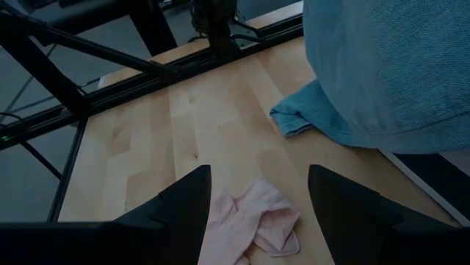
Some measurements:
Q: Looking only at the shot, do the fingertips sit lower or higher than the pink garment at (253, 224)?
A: Higher.
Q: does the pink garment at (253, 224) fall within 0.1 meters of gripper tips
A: No.
